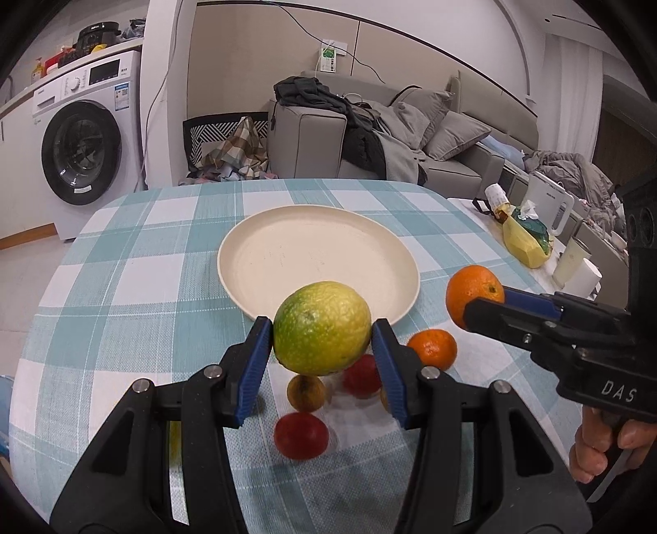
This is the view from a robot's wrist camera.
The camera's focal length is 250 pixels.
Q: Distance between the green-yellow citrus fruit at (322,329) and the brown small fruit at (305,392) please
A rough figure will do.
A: 6 cm
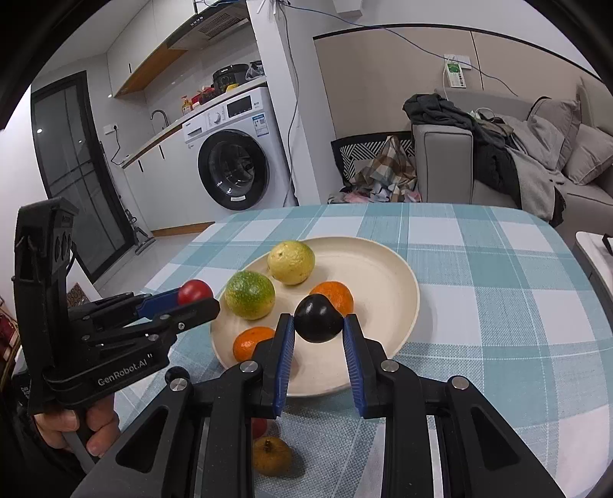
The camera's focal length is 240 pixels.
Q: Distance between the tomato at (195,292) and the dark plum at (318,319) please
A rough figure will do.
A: 11 cm
